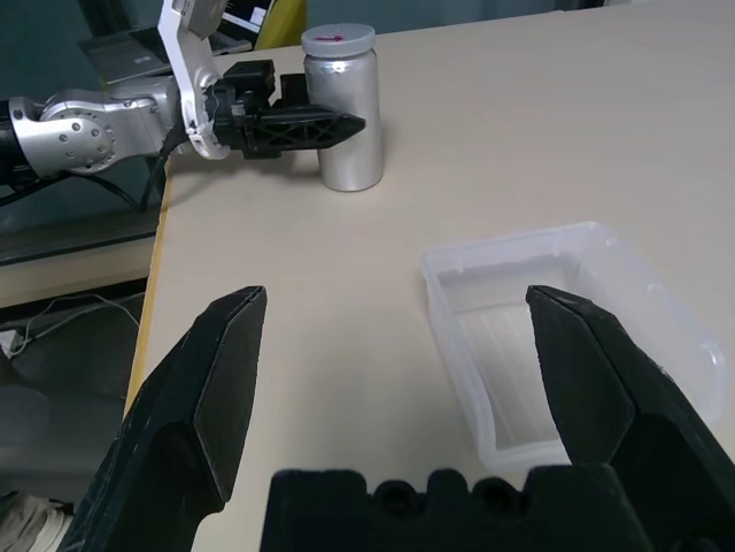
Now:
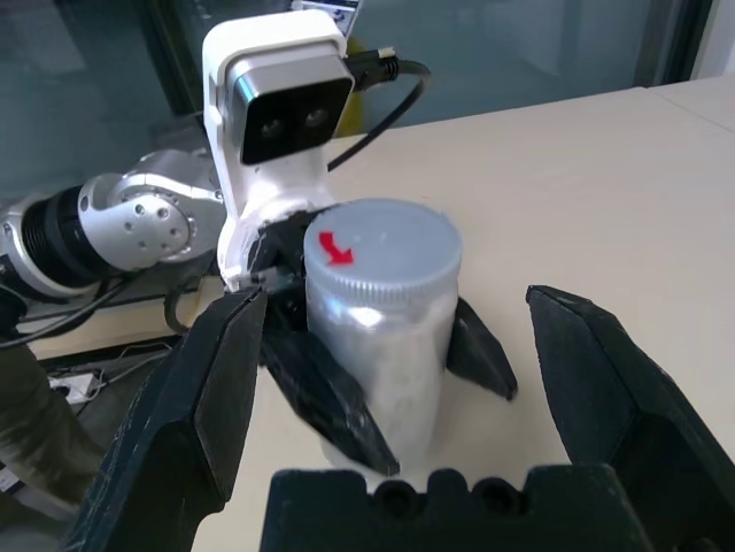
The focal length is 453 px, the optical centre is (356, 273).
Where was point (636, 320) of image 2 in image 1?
[570, 154]
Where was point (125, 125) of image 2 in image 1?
[40, 52]
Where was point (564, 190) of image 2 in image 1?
[503, 79]
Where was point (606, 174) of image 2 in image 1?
[538, 68]
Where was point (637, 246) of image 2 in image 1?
[567, 112]
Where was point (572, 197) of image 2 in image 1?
[510, 84]
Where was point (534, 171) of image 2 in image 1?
[476, 69]
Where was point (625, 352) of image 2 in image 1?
on the gripper
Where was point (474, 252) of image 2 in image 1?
[432, 120]
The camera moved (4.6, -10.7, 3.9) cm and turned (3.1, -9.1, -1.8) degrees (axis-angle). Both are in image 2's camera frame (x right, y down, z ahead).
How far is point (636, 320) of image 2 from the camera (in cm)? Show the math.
Same point in image 1: (570, 154)
Lens distortion: small
With the camera's turn undone = (570, 154) rotated by (-3.1, 9.1, 1.8) degrees = (666, 178)
Disparity in y = 178 - 320 = -142 px
Pixels from centre = 178 - 273 = -95 px
Depth = (focal length * move down - pixels from centre * move ahead) / disparity = (453 * (-10.7) - (-95) * 3.9) / (-142) = (-4847.1 - (-370.5)) / (-142) = -4476.6 / (-142) = 31.5 cm
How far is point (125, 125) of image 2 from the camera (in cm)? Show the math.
Same point in image 1: (40, 52)
Lens distortion: small
With the camera's turn undone = (40, 52) rotated by (-3.1, 9.1, 1.8) degrees = (148, 92)
Disparity in y = 92 - 125 = -33 px
Pixels from centre = 92 - 273 = -181 px
Depth = (focal length * move down - pixels from centre * move ahead) / disparity = (453 * (-10.7) - (-181) * 3.9) / (-33) = (-4847.1 - (-705.9)) / (-33) = -4141.2 / (-33) = 125.5 cm
